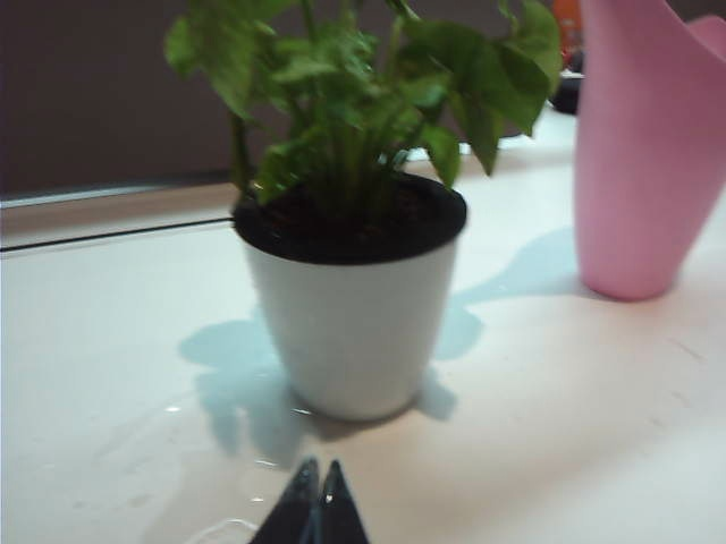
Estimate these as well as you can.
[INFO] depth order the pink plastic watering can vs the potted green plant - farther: the pink plastic watering can
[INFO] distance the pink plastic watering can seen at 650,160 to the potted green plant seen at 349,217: 229 mm
